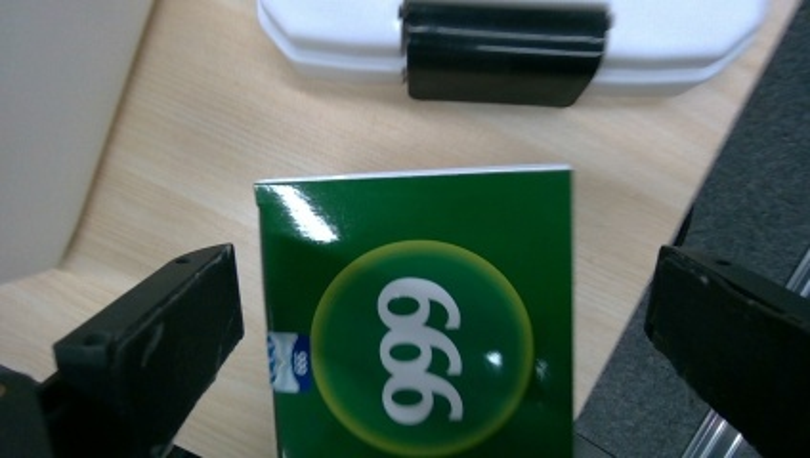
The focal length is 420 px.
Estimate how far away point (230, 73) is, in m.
0.17
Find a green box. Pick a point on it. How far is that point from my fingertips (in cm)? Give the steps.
Where the fingertips would meet: pixel (437, 252), depth ≈ 11.2 cm
Green box: pixel (417, 260), depth ≈ 9.9 cm
Forward = object depth - fingertip depth = 9.9 - 11.2 = -1.3 cm
Right of the fingertips ≈ -0.6 cm
Down from the fingertips ≈ 0.1 cm
Straight-line distance = √(forward² + right² + down²) = √((-1.3)² + (-0.6)² + 0.1²) = 1.4 cm
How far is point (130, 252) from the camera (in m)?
0.18
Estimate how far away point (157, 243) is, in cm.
18.0
